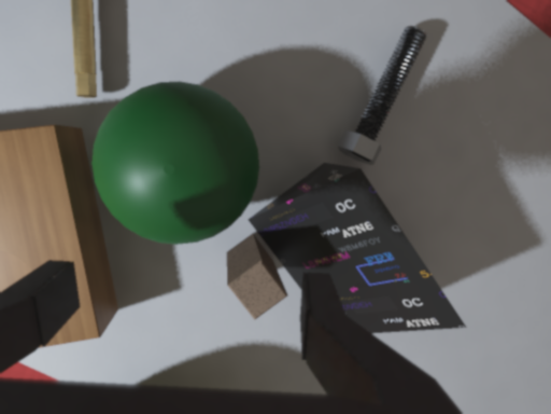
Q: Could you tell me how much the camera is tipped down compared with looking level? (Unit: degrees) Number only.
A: 79
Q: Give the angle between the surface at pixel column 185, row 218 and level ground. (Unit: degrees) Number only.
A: 36
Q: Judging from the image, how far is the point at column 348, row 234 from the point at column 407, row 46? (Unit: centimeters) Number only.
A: 9.6
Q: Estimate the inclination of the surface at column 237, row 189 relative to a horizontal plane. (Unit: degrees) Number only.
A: 49
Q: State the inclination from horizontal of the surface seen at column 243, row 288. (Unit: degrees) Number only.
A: 0
